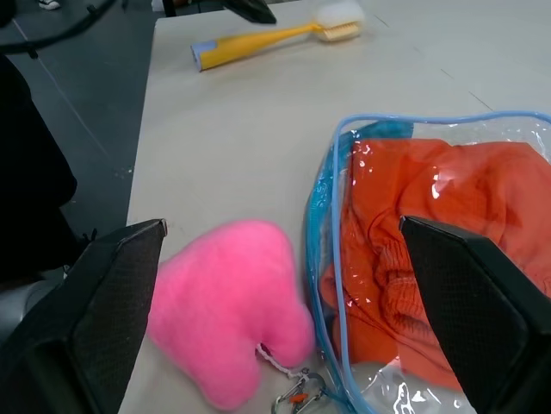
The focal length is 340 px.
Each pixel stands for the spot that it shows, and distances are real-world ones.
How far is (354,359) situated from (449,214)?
0.119 m

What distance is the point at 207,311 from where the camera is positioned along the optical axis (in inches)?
6.51

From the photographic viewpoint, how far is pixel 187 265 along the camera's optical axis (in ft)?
0.571

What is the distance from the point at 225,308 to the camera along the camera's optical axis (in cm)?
16.7

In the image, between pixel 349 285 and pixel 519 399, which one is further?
pixel 349 285

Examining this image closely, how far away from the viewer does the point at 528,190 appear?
234 millimetres

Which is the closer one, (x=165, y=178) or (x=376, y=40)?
(x=165, y=178)

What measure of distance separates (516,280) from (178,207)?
268mm

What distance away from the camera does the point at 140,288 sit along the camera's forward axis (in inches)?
3.19

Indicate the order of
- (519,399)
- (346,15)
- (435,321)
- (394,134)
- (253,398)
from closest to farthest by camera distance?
(519,399) < (435,321) < (253,398) < (394,134) < (346,15)

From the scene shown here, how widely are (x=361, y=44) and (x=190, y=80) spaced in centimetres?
24.4

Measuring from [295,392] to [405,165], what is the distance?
174 mm

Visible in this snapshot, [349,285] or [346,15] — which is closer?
[349,285]

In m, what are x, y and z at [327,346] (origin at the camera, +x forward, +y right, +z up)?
(0.189, 0.032, -0.078)

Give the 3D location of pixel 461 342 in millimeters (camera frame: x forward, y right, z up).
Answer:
(72, 41, -29)

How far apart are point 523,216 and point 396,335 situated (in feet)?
0.409

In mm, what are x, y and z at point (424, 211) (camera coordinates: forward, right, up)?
(232, 106, -4)

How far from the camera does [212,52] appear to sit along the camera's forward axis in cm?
42.9

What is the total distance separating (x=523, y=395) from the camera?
59 millimetres

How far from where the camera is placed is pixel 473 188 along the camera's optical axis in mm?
241

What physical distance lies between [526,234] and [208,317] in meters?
0.211

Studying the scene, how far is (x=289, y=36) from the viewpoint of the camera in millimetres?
464

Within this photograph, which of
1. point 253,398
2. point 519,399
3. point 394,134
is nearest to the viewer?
point 519,399
